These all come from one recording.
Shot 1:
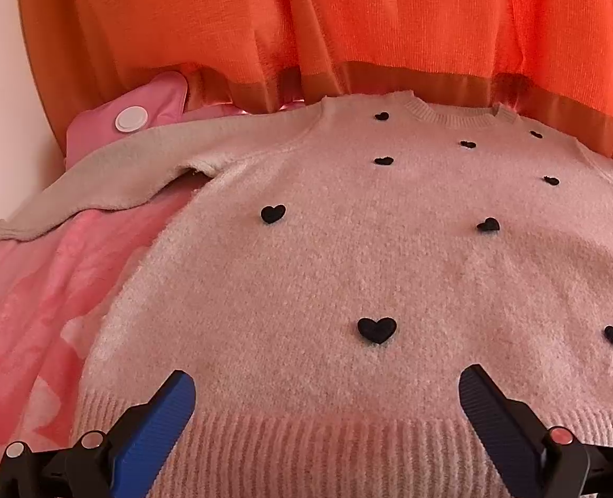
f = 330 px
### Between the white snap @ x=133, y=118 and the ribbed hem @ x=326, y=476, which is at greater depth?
white snap

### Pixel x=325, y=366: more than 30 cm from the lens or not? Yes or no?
No.

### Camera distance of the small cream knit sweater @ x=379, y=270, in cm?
17.2

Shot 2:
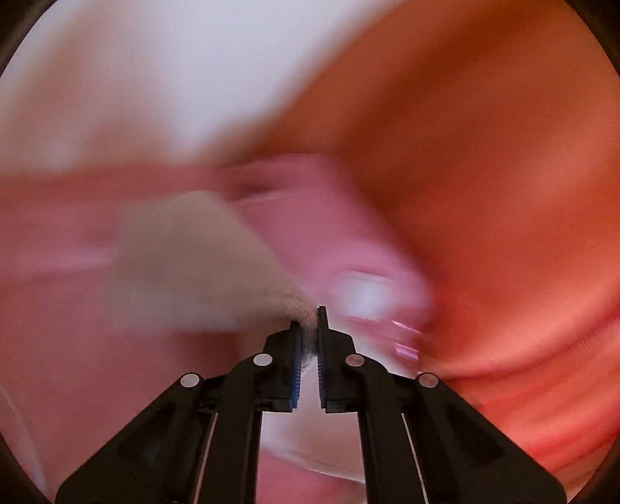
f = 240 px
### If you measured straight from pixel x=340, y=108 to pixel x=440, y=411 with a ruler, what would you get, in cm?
27.2

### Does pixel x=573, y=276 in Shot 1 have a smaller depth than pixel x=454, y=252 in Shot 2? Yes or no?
Yes.

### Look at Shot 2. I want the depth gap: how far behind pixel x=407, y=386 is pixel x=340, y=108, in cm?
16.6

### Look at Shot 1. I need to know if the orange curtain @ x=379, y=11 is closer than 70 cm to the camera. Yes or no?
Yes.

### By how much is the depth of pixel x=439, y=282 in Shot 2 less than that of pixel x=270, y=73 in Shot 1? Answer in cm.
18.9

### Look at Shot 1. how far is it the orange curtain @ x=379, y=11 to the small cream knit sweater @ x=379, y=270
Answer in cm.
37.5

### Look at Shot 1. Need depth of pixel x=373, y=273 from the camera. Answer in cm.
17.1

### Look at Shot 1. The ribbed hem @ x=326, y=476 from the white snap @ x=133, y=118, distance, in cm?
44.4

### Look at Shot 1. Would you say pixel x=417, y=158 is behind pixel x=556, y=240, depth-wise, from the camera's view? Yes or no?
Yes.

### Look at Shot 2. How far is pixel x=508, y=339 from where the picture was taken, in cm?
20.3

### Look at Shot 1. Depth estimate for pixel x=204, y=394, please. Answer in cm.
12.4

